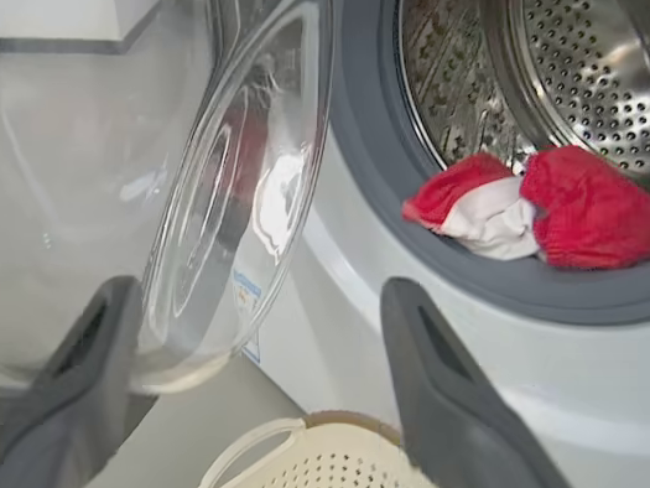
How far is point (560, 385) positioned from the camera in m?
0.43

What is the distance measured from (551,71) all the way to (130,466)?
623 mm

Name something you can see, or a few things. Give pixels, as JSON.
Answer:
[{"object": "glass bowl", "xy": [8, 99]}]

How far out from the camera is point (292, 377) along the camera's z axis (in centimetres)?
68.0

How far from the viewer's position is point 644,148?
0.67 meters

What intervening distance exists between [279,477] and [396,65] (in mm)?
371

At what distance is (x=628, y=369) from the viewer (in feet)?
1.28

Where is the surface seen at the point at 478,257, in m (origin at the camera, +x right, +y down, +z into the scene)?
(0.110, 0.008, 0.465)

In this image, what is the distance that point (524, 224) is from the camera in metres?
0.47

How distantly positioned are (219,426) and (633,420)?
0.43 m

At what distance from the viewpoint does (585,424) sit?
42.2 cm

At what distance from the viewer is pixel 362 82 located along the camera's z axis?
48.1 centimetres

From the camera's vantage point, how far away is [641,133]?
26.06 inches

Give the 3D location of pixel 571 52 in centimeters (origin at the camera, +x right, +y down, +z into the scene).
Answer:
(25.7, -20.3, 66.0)

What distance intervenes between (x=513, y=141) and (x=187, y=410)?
0.48 m

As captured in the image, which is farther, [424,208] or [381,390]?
[381,390]
